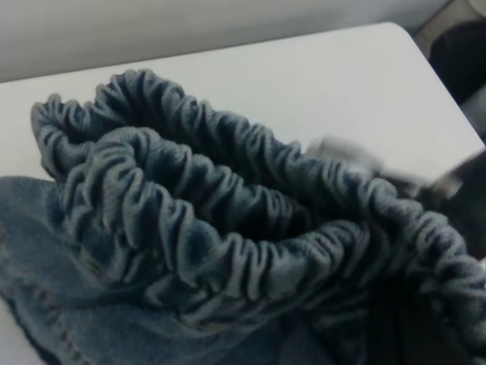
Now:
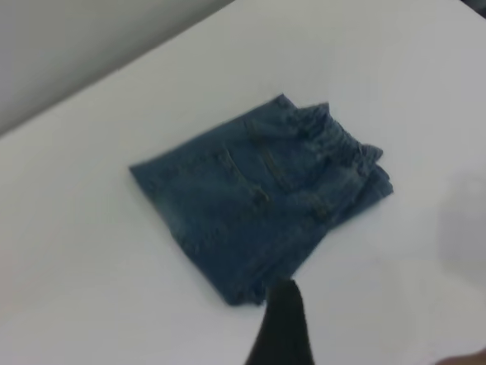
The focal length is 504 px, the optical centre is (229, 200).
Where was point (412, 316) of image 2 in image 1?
out of view
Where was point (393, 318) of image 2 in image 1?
out of view
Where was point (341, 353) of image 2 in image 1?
out of view
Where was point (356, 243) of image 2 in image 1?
out of view
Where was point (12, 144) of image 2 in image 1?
out of view
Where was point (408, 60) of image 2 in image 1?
out of view
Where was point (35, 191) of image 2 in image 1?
out of view
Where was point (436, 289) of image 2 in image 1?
out of view
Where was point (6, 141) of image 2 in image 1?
out of view
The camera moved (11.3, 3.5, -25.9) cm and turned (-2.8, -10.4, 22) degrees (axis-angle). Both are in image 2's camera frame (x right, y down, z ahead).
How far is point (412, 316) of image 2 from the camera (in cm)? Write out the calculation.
Same point in image 1: out of view, so can't triangulate
Depth: about 50.2 cm
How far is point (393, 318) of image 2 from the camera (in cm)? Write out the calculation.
Same point in image 1: out of view, so can't triangulate
Depth: about 50.1 cm
